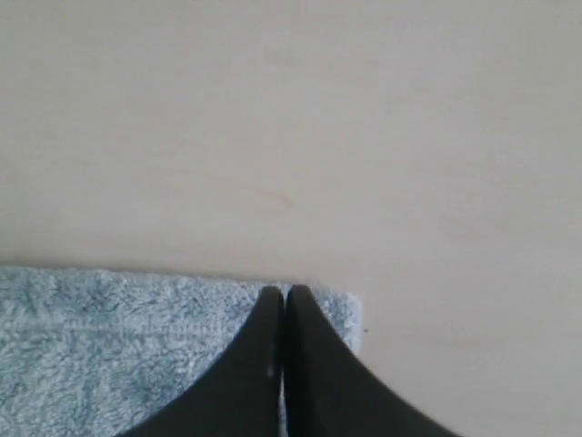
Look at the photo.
Operator: What's the camera depth reading for the spot at (285,158)?
(A) 6.8 centimetres
(B) 16.7 centimetres
(C) 26.1 centimetres
(D) 10.6 centimetres
Robot: (B) 16.7 centimetres
Operator: Compared to the spot at (310,390), how much farther from the lens is the spot at (372,238)?
(A) 9.7 centimetres
(B) 19.1 centimetres
Robot: (A) 9.7 centimetres
Operator: In this photo, does the spot at (141,389) lie less than 30 centimetres from the point the shot was taken from?
(A) Yes
(B) No
Robot: (A) Yes
Operator: At what distance from the camera does the spot at (77,274) appear?
(A) 33.3 centimetres
(B) 150.4 centimetres
(C) 70.8 centimetres
(D) 15.7 centimetres
Robot: (D) 15.7 centimetres
Operator: What's the distance to the spot at (140,263) from the camera position?
(A) 9.2 centimetres
(B) 49.1 centimetres
(C) 28.1 centimetres
(D) 16.1 centimetres
Robot: (D) 16.1 centimetres
Operator: If you measured straight from the spot at (379,140) to the spot at (77,274) with a ruler, what would you get?
(A) 11.9 centimetres
(B) 7.4 centimetres
Robot: (A) 11.9 centimetres
Operator: So how far away from us is the spot at (379,140) in this picture?
(A) 9.5 centimetres
(B) 30.4 centimetres
(C) 5.3 centimetres
(D) 17.0 centimetres
Robot: (D) 17.0 centimetres
Operator: How far do you reckon the spot at (285,158) is from the spot at (140,263)?
(A) 26.5 centimetres
(B) 6.4 centimetres
(C) 13.1 centimetres
(D) 3.2 centimetres
Robot: (B) 6.4 centimetres
